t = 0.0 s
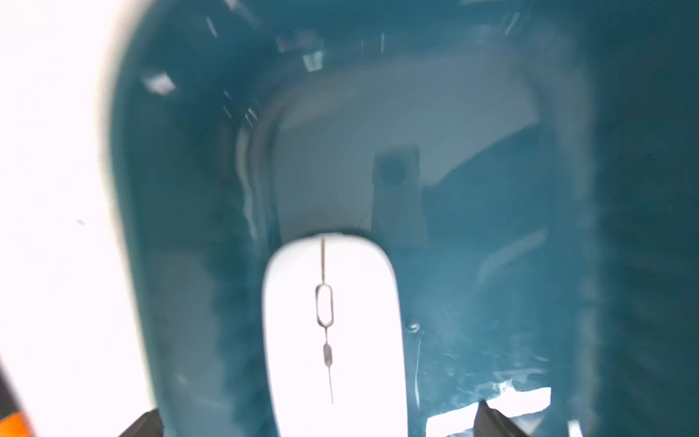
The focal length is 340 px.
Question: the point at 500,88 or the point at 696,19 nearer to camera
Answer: That's the point at 696,19.

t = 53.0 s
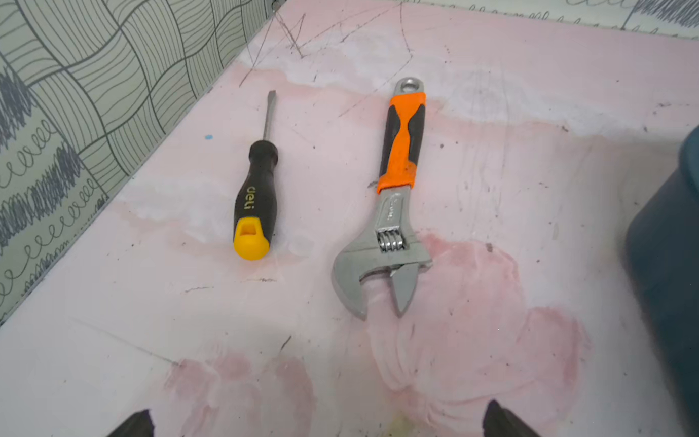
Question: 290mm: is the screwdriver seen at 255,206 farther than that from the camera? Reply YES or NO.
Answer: NO

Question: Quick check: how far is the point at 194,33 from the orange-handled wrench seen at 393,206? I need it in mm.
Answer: They're about 287mm apart.

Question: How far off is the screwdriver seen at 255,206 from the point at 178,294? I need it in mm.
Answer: Roughly 67mm.

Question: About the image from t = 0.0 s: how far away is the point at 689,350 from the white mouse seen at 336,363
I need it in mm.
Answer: Roughly 108mm.

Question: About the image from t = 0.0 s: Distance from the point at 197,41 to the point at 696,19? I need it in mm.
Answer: Roughly 126mm.

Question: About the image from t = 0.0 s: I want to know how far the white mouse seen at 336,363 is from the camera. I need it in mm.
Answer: 137mm.

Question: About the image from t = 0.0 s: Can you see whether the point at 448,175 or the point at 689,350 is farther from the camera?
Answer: The point at 448,175 is further away.

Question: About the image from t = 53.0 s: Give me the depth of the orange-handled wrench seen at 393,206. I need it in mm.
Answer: The camera is 219mm from the orange-handled wrench seen at 393,206.

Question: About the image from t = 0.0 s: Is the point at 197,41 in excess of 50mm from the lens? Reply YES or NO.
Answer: YES

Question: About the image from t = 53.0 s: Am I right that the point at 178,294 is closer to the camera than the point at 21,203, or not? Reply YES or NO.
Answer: YES

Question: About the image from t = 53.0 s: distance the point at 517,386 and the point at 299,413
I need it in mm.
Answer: That's roughly 106mm.

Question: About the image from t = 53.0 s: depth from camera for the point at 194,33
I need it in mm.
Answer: 350mm.

